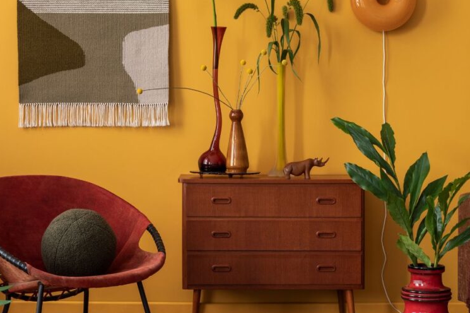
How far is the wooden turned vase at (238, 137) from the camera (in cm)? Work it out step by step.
Endpoints: (237, 109), (237, 174)
Real size ≈ 30.4 cm
Size in the image = 174 − 109 = 65 px
Focal length ≈ 730 px
Depth = focal length × real size / size in the image = 730 × 30.4 / 65 = 341.4 cm
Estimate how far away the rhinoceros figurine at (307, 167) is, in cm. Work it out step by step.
Endpoints: (283, 168), (325, 165)
Real size ≈ 19.0 cm
Size in the image = √((325 − 283)² + (168 − 165)²) = 42 px
Depth = focal length × real size / size in the image = 730 × 19.0 / 42 = 330.2 cm
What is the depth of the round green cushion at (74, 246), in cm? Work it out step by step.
Endpoints: (40, 242), (117, 242)
Real size ≈ 27.1 cm
Size in the image = 117 − 40 = 77 px
Depth = focal length × real size / size in the image = 730 × 27.1 / 77 = 256.9 cm
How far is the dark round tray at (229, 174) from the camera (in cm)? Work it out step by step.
Endpoints: (189, 173), (260, 174)
Real size ≈ 32.6 cm
Size in the image = √((260 − 189)² + (174 − 173)²) = 71 px
Depth = focal length × real size / size in the image = 730 × 32.6 / 71 = 335.2 cm
